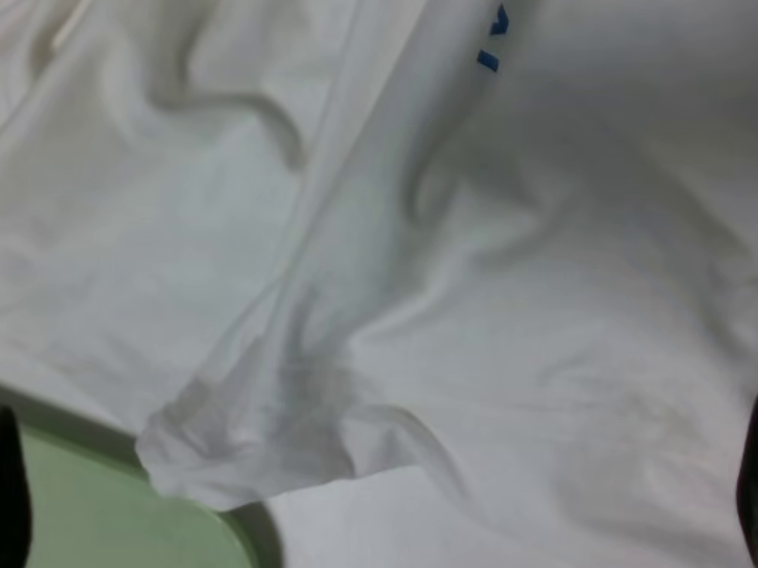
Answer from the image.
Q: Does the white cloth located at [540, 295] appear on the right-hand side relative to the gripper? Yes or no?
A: Yes.
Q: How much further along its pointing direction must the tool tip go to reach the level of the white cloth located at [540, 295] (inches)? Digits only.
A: 5.6
